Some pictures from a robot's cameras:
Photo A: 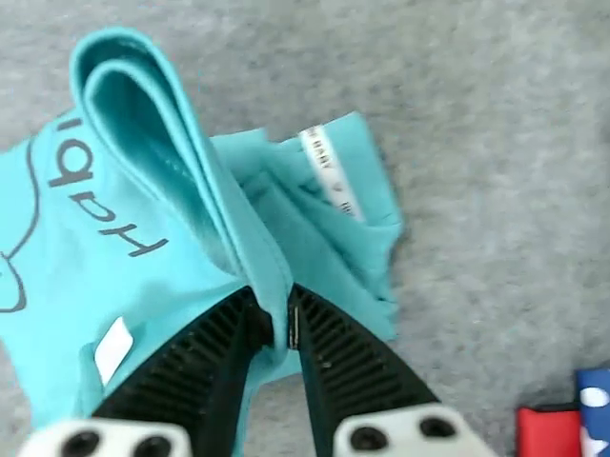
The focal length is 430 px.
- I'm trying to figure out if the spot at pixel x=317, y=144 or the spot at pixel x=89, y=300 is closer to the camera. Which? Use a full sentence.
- Weighing the spot at pixel x=317, y=144 against the spot at pixel x=89, y=300 for camera distance, the nearer is the spot at pixel x=89, y=300.
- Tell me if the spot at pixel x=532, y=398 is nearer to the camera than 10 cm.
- No
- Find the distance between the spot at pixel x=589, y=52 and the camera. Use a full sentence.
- From the lens, the spot at pixel x=589, y=52 is about 24.0 cm away.
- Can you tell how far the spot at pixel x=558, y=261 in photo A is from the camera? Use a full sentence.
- The camera sees the spot at pixel x=558, y=261 in photo A at a depth of 23.7 cm.
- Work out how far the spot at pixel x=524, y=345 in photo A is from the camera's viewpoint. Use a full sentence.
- Looking through the camera, the spot at pixel x=524, y=345 in photo A is about 23.5 cm away.
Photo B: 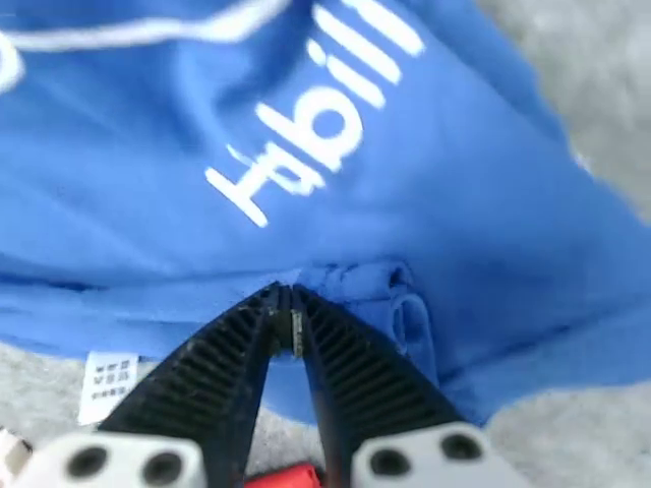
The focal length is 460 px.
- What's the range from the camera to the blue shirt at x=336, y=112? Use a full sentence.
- The blue shirt at x=336, y=112 is at a depth of 10.8 cm.
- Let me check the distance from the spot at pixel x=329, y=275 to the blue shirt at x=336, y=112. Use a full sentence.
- The 3D distance between the spot at pixel x=329, y=275 and the blue shirt at x=336, y=112 comes to 4.7 cm.
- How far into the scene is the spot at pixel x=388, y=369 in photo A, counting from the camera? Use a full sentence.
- The estimated depth of the spot at pixel x=388, y=369 in photo A from the camera is 9.0 cm.
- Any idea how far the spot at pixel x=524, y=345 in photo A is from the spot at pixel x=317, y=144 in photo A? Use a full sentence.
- The real-world distance between the spot at pixel x=524, y=345 in photo A and the spot at pixel x=317, y=144 in photo A is approximately 15.5 cm.
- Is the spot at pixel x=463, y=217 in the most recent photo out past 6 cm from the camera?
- Yes
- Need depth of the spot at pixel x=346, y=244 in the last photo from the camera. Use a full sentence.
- The camera depth at the spot at pixel x=346, y=244 in the last photo is 12.8 cm.
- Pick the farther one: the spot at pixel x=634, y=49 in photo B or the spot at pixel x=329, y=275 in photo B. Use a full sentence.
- Between the spot at pixel x=634, y=49 in photo B and the spot at pixel x=329, y=275 in photo B, the greater distance from the camera belongs to the spot at pixel x=329, y=275 in photo B.
